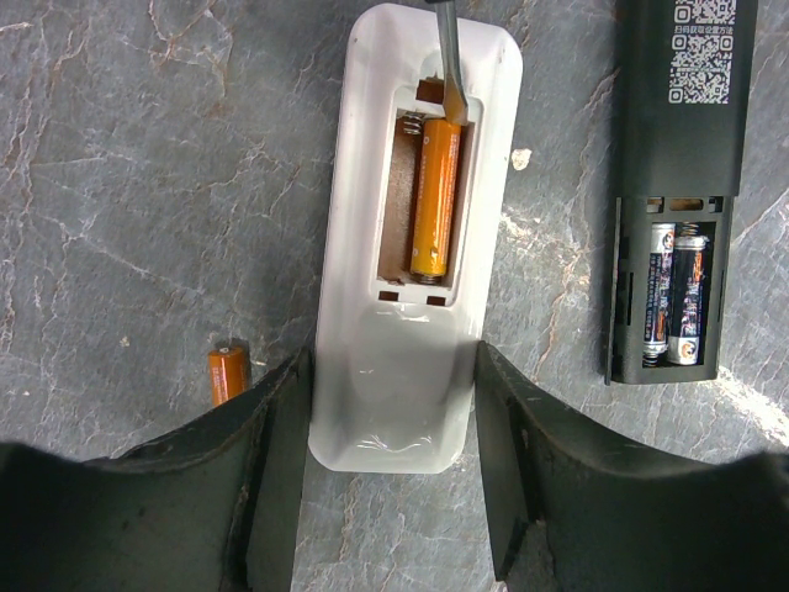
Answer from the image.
[request] Cutting a strip off one side of this photo to lose the black remote at pixel (x=690, y=123) but keep the white remote at pixel (x=356, y=247), which side should I cut, right or left?
A) left
B) right
[reply] B)
[request] To drag the black remote at pixel (x=690, y=123) away from the centre of the photo, which way should it be pulled, left or right?
A) right
B) left
[reply] A)
[request] With left and right reversed by mistake, which of the loose orange battery at pixel (x=227, y=374) or the white remote at pixel (x=356, y=247) would be picked as 'the one on the left'?
A) the loose orange battery
B) the white remote
[reply] B)
[request] To tow the loose orange battery at pixel (x=227, y=374) toward the nearer side edge of the picture, do you pull it left?
A) no
B) yes
[reply] B)
